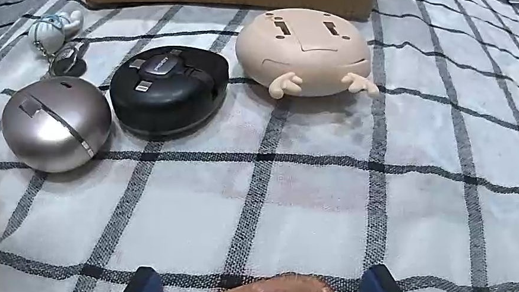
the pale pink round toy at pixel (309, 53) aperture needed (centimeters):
7
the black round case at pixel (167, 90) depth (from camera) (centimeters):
15
